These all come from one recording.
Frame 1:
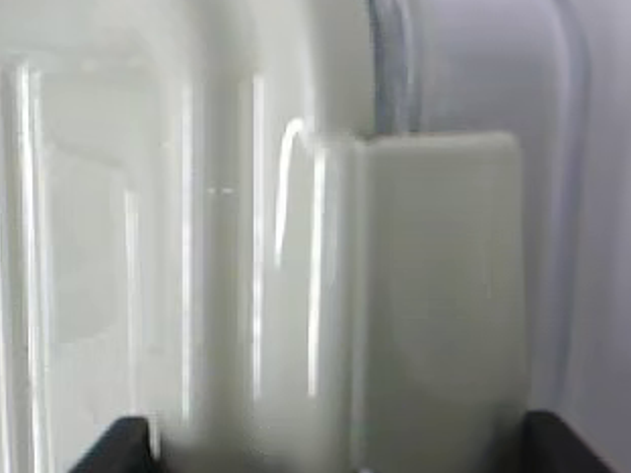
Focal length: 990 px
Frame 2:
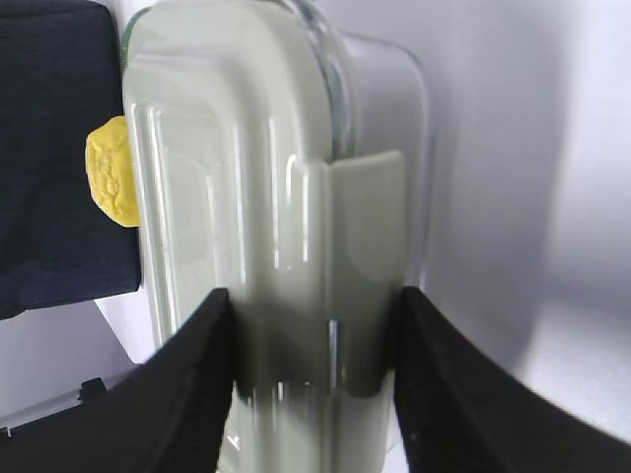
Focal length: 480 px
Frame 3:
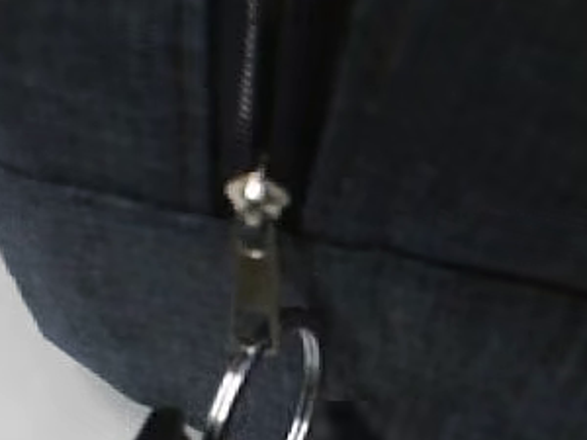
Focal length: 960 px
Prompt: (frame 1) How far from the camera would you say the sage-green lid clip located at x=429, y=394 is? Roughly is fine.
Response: It's roughly 10 cm from the lens.

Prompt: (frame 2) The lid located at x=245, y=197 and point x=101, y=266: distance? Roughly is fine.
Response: Just about 33 cm.

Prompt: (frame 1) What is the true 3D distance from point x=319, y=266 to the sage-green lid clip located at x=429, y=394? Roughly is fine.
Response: It's about 2 cm.

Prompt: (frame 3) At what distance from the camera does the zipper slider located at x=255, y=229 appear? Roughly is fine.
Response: It's 11 cm away.

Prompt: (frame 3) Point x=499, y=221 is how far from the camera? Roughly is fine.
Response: 10 cm from the camera.

